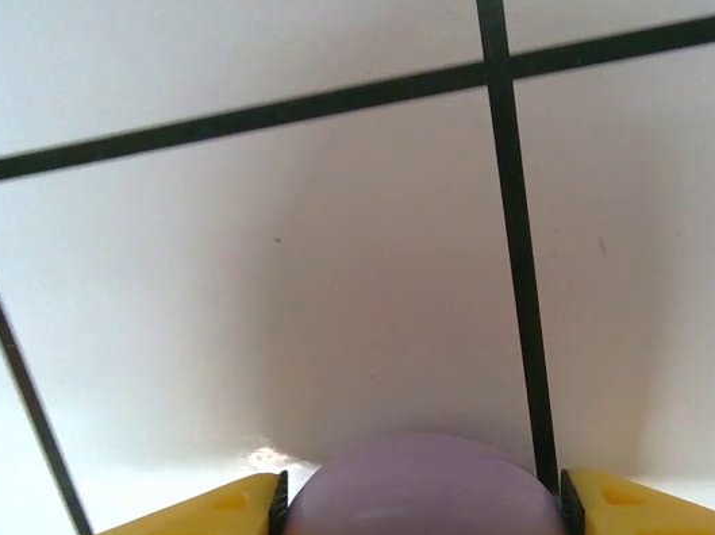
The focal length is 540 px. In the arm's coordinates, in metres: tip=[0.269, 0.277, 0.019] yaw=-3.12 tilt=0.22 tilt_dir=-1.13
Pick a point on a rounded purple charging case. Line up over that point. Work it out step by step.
Rounded purple charging case: at (427, 518)
Where the gripper would land: (425, 503)
Offset right in the image ≈ 0.002 m
Offset up in the image ≈ 0.007 m, ignoring height (the point only appears below the landing spot because of the viewpoint)
Image right, in the arm's axes = (cos(yaw), sin(yaw)) = (cos(-3.12), sin(-3.12)) = (-1.000, -0.022)
Image up, in the arm's axes = (-sin(yaw), cos(yaw)) = (0.022, -1.000)
Move = offset right × image right + offset up × image up = 0.002 × (-1.000, -0.022) + 0.007 × (0.022, -1.000) = (-0.002, -0.007) m
Goal = tip + move = (0.269, 0.277) + (-0.002, -0.007) = (0.267, 0.270) m
Length of the move = √((-0.002)² + (-0.007)²) = 0.007 m
Lined up before moving (within 0.02 m)? 0.007 < 0.02, so yes
